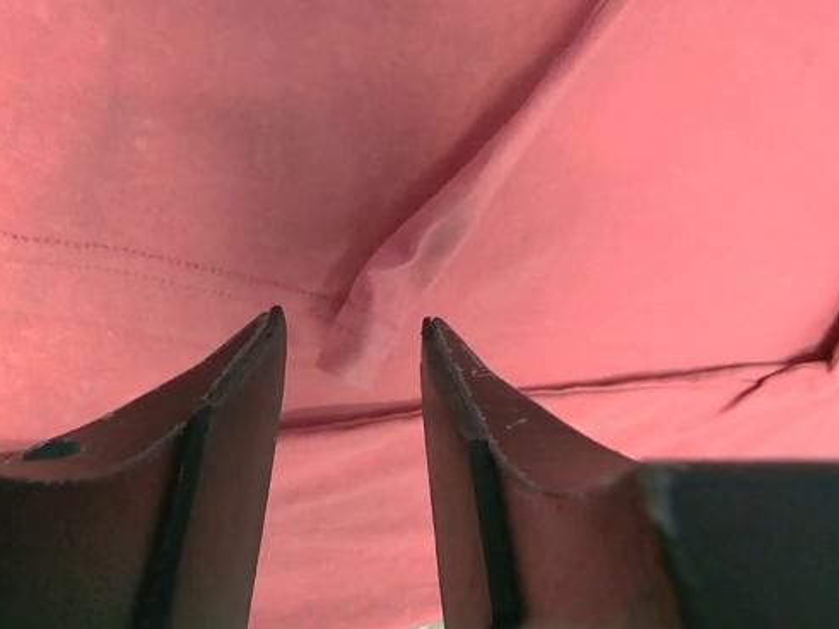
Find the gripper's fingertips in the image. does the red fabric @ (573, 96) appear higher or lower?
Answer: The red fabric @ (573, 96) is higher in the image.
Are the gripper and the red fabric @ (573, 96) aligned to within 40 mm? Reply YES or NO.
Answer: NO
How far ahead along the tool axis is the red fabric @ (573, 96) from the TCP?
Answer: Projected onto the approach axis, the distance from the fingertips to the red fabric @ (573, 96) comes to 7.6 cm.
